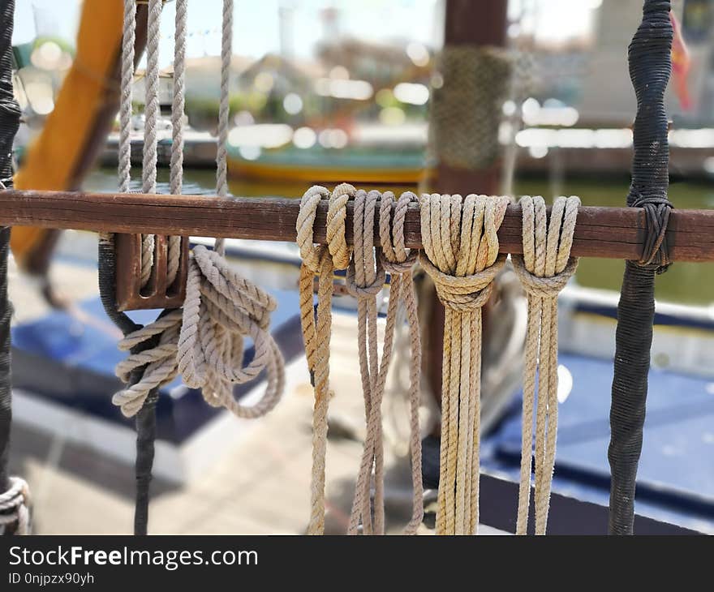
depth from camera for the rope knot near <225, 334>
119.1cm

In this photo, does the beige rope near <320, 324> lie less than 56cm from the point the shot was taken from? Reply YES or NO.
NO

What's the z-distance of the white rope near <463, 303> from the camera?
99.6cm

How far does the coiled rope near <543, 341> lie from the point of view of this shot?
101.5cm

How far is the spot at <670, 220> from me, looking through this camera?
93.8cm

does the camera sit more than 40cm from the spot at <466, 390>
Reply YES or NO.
YES

